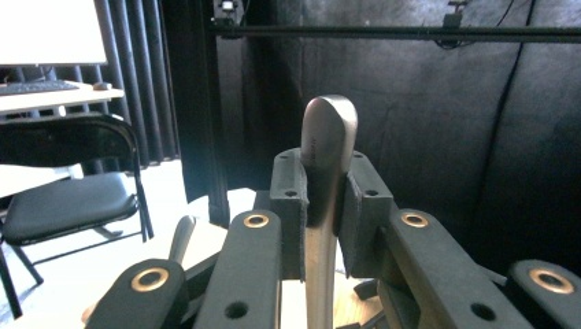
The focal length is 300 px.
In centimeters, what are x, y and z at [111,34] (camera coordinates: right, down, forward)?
(-114.0, -82.8, 188.0)

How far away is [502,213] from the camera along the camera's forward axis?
1018 mm

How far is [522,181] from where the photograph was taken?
0.957 m

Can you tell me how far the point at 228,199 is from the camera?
1648 mm

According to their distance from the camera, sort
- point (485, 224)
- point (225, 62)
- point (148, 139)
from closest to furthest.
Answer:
point (485, 224) → point (225, 62) → point (148, 139)

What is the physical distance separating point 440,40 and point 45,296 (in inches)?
66.52

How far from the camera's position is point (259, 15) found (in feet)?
4.193

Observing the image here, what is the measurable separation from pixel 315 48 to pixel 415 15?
38.7 cm

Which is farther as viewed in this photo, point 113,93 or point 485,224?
point 113,93

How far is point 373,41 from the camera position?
1076 millimetres

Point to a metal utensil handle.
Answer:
(326, 145)

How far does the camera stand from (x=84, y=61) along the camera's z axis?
1.404m

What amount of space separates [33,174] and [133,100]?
0.796m

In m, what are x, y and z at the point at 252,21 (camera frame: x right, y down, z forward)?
(-0.166, -0.633, 1.306)

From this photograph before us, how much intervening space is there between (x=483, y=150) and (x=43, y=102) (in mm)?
1659

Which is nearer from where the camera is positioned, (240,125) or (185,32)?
(185,32)

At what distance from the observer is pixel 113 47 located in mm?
1903

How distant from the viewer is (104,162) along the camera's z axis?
201.6 centimetres
